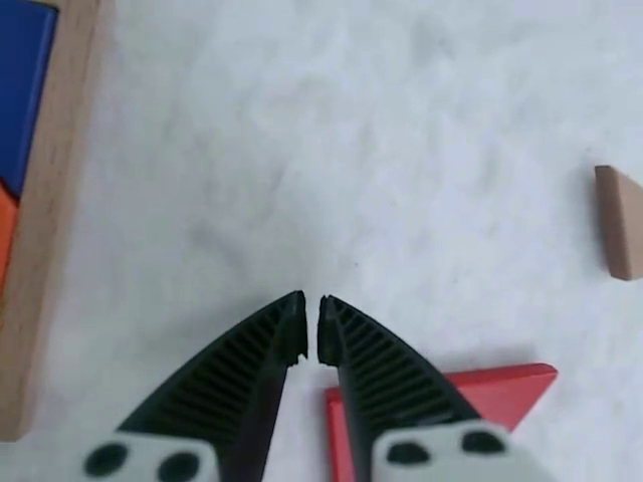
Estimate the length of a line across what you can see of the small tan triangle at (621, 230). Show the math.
Actual size ≈ 3.1 cm
Opposite edges: (618, 170), (625, 280)
Size in the image = √((625 - 618)² + (280 - 170)²) = 110 px
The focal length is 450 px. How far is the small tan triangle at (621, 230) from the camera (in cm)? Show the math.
Depth = focal length × actual size / size in the image = 450 × 3.1 / 110 = 12.7 cm
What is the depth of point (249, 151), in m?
0.122
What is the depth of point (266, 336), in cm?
10.7
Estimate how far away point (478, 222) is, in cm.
13.0
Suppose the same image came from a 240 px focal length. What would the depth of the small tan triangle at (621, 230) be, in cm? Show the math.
Depth = focal length × actual size / size in the image = 240 × 3.1 / 110 = 6.8 cm
